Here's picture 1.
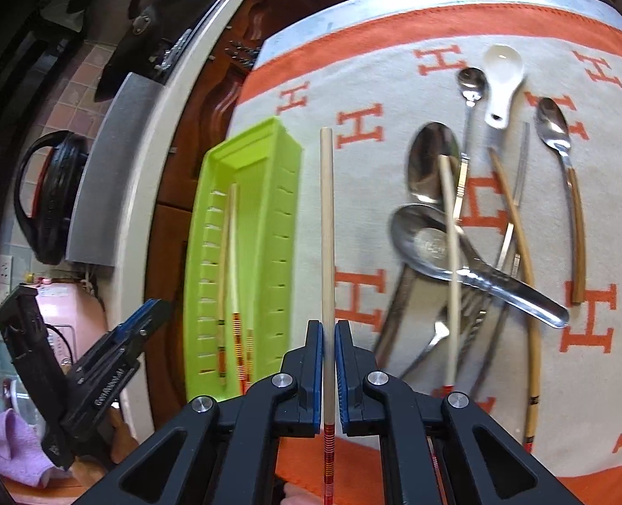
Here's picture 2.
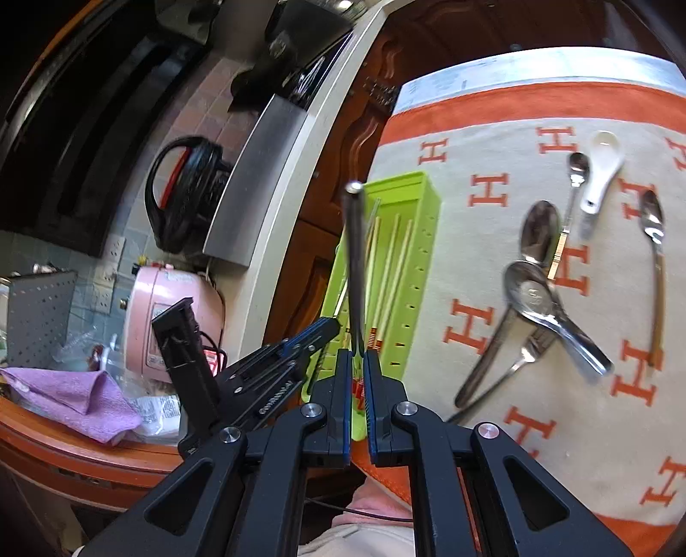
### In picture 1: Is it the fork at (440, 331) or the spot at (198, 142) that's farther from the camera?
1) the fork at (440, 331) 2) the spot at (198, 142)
2

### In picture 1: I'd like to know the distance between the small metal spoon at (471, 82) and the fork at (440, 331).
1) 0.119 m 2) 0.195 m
2

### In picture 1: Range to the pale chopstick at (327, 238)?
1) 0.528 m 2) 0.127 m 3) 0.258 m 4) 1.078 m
2

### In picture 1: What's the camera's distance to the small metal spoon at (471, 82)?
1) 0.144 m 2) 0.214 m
1

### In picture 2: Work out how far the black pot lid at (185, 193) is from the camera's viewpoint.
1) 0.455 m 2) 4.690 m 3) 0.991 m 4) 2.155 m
1

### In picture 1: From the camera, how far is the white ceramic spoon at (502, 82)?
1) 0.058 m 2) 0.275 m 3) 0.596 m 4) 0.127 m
4

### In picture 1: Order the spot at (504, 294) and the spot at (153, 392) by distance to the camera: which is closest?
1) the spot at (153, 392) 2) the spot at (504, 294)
2

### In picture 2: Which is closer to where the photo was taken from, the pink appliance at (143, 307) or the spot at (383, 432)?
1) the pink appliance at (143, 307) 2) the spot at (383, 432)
2

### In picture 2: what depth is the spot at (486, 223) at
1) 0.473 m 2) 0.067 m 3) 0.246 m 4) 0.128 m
3

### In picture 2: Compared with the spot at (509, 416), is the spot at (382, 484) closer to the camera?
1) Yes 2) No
2

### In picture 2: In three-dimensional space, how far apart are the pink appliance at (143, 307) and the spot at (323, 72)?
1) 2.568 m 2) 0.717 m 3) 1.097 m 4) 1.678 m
2

